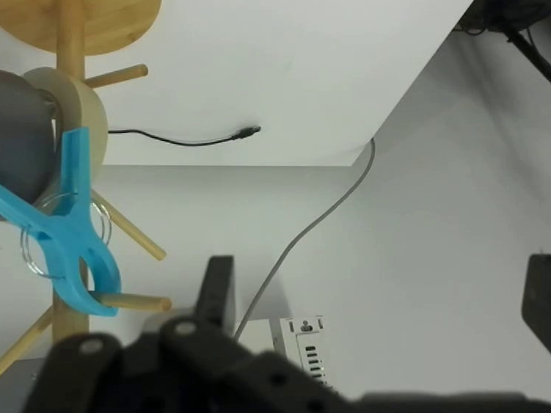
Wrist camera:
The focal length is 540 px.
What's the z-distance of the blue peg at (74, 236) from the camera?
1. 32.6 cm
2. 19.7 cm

1

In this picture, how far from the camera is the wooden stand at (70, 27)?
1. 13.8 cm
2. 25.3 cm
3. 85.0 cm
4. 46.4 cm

4

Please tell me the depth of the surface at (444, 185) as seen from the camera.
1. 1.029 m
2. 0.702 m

1

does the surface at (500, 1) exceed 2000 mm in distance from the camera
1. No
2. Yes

1

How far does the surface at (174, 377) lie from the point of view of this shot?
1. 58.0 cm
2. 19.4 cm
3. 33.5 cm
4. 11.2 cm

4

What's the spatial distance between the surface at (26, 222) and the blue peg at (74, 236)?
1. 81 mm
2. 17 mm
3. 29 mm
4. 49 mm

3

